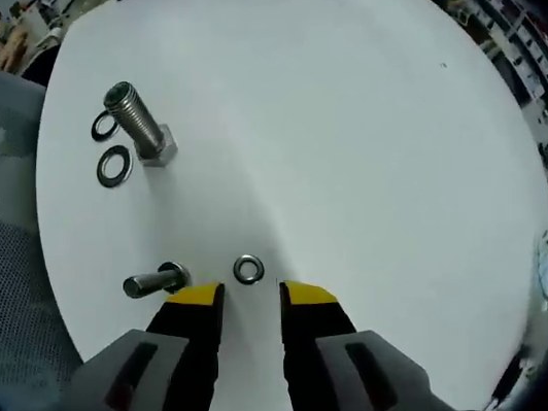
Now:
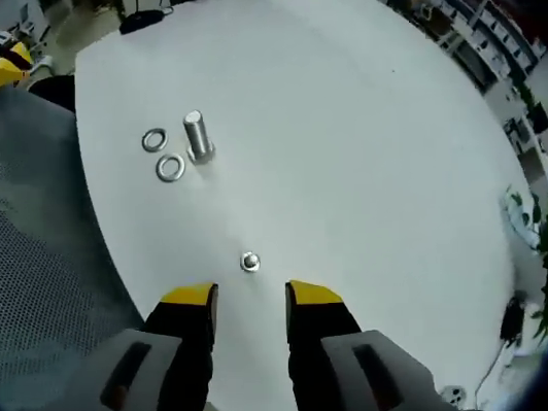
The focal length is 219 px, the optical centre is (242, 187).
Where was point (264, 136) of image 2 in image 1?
[259, 127]
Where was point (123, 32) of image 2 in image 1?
out of view
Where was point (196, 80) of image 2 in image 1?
[179, 45]
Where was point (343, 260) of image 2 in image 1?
hidden
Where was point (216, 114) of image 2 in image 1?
[193, 90]
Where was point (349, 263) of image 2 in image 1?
hidden
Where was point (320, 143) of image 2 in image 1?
[349, 149]
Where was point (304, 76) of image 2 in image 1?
[333, 49]
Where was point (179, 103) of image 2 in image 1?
[149, 74]
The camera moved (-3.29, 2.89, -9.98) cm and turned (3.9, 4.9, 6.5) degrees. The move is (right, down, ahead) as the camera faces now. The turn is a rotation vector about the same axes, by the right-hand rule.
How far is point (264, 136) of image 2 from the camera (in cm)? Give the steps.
In image 1: (259, 127)
Lens distortion: small
Without the rotation = (259, 127) rotated by (-3.9, -4.9, -6.5) degrees = (234, 142)
Parallax in x = 234 - 264 = -30 px
Pixels from centre = 234 - 242 = -8 px
Depth = (focal length * move right - pixels from centre * move ahead) / parallax = (219 * (-3.29) - (-8) * (-9.98)) / (-30) = (-720.51 - 79.84) / (-30) = -800.35 / (-30) = 26.7 cm
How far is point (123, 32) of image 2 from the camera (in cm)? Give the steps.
In image 1: out of view, so can't triangulate
Estimated depth ≈ 36.9 cm
